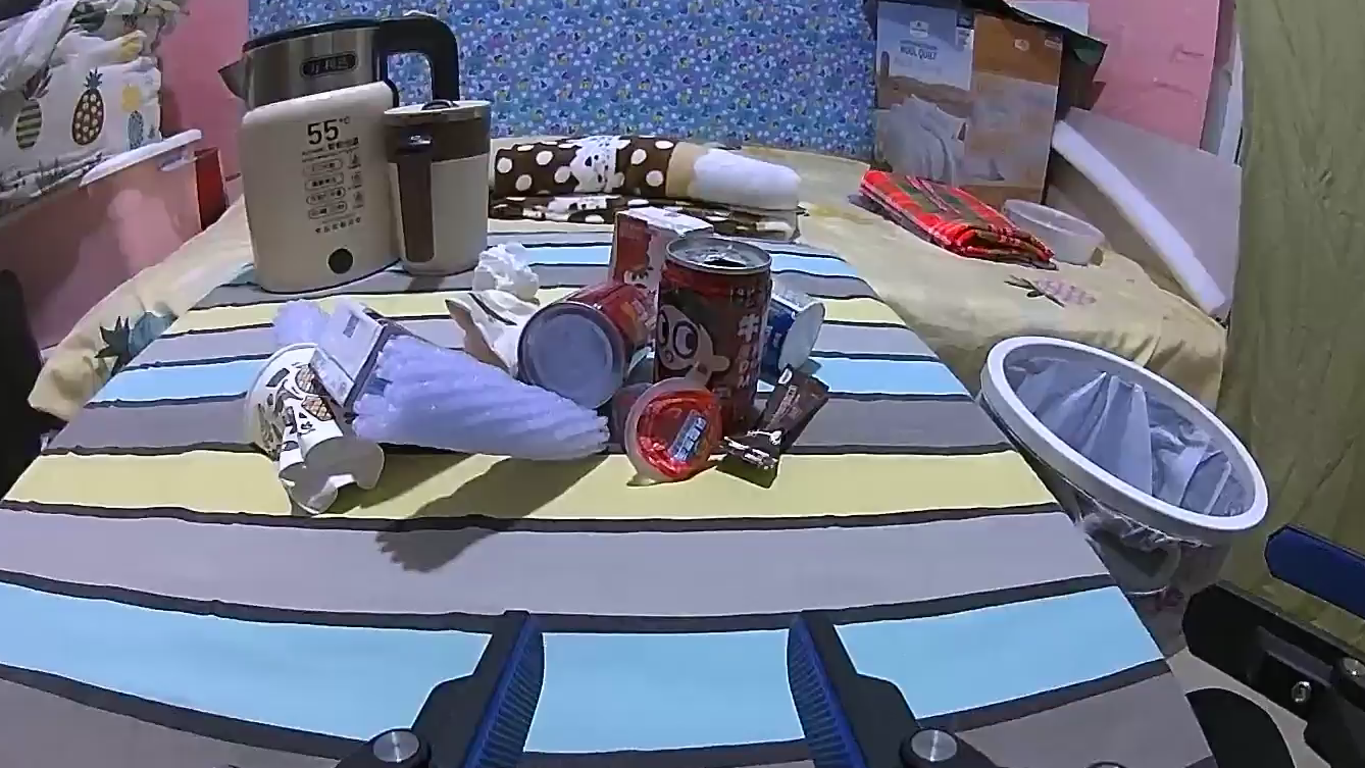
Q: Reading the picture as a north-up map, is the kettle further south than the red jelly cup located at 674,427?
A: No.
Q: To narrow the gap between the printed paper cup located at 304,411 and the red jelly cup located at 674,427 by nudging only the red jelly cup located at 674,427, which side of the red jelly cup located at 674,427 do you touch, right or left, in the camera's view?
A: Right.
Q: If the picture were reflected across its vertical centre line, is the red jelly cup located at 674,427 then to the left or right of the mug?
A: Left.
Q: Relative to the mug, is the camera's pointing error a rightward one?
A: Yes.
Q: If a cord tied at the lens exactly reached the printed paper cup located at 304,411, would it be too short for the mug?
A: Yes.
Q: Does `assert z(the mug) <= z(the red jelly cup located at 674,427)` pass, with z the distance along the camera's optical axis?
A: No.
